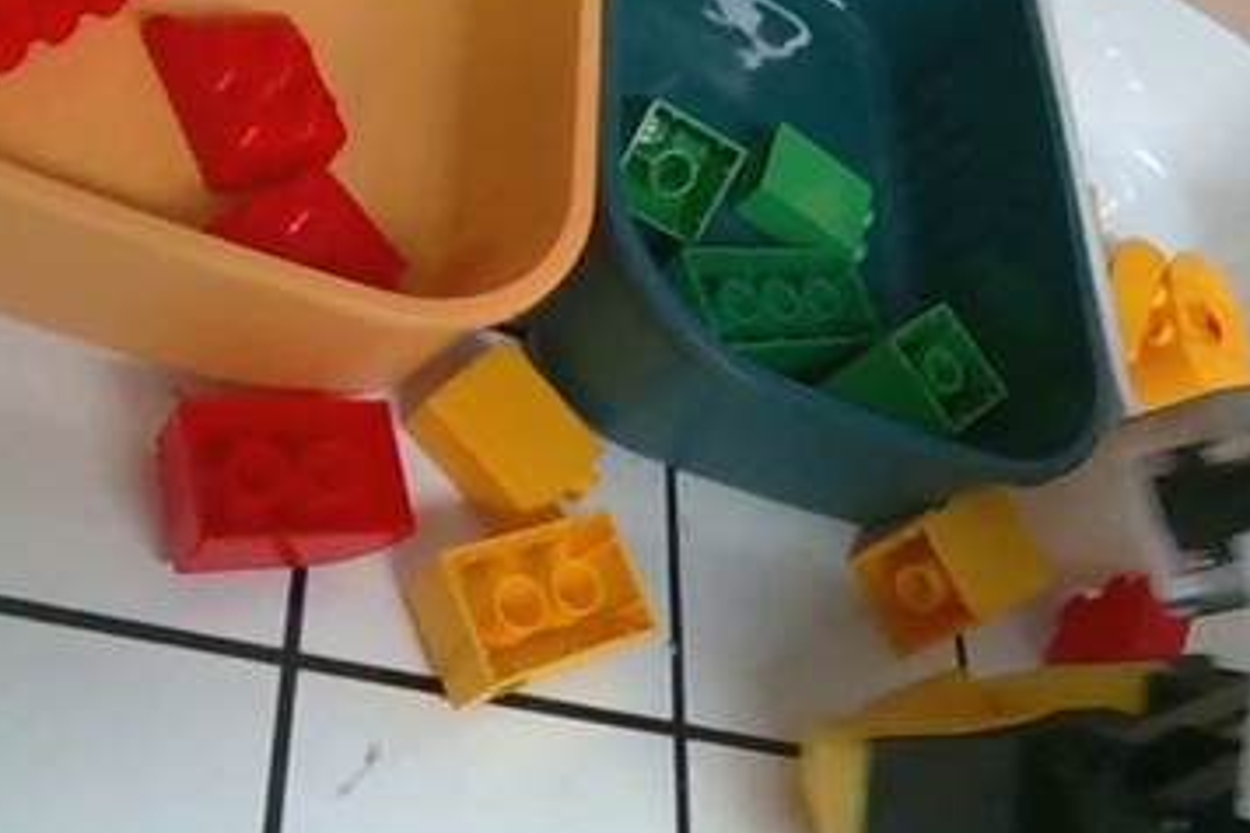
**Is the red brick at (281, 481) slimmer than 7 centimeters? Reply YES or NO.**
YES

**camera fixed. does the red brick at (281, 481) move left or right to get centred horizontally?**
right

